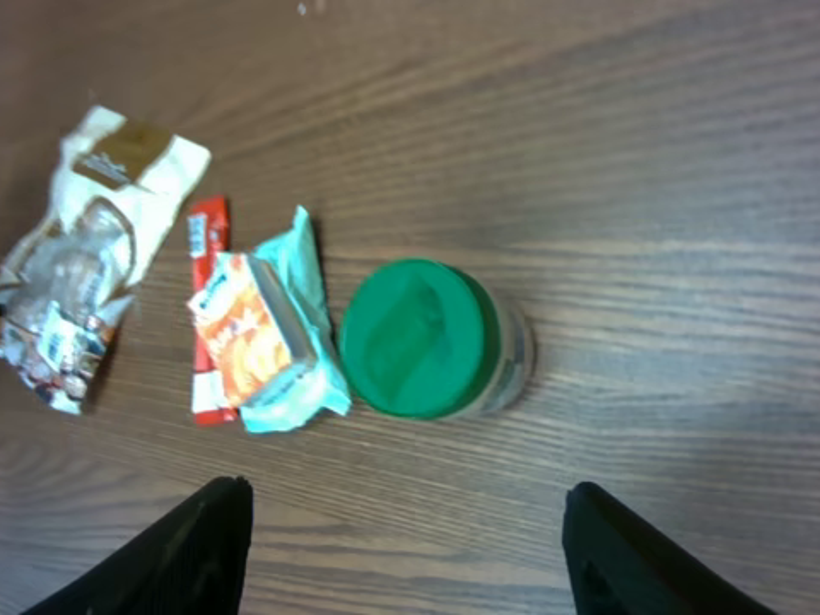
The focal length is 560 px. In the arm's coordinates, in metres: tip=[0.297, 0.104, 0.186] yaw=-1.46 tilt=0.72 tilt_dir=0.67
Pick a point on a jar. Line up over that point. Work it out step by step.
Jar: at (436, 339)
Going straight down, the gripper lands at: (579, 436)
Error right in the picture ~ -0.042 m
Error up in the picture ~ 0.041 m
Picture right, in the arm's axes = (cos(yaw), sin(yaw)) = (cos(-1.46), sin(-1.46)) = (0.111, -0.994)
Picture up, in the arm's axes = (-sin(yaw), cos(yaw)) = (0.994, 0.111)
Move = error right * picture right + error up * picture up = -0.042 * (0.111, -0.994) + 0.041 * (0.994, 0.111) = (0.036, 0.046) m
Target = tip + move = (0.297, 0.104) + (0.036, 0.046) = (0.333, 0.150) m
Length of the move = sqrt(0.036**2 + 0.046**2) = 0.058 m
Lined up to begin with (within 0.02 m)? 0.058 >= 0.02, so no
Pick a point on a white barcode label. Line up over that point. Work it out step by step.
White barcode label: at (197, 221)
Going straight down, the gripper lands at: (579, 436)
Error right in the picture ~ -0.259 m
Error up in the picture ~ 0.141 m
Picture right, in the arm's axes = (cos(yaw), sin(yaw)) = (cos(-1.46), sin(-1.46)) = (0.111, -0.994)
Picture up, in the arm's axes = (-sin(yaw), cos(yaw)) = (0.994, 0.111)
Move = error right * picture right + error up * picture up = -0.259 * (0.111, -0.994) + 0.141 * (0.994, 0.111) = (0.111, 0.273) m
Target = tip + move = (0.297, 0.104) + (0.111, 0.273) = (0.408, 0.377) m
Length of the move = sqrt(0.111**2 + 0.273**2) = 0.295 m
Lined up to begin with (within 0.02 m)? 0.295 >= 0.02, so no
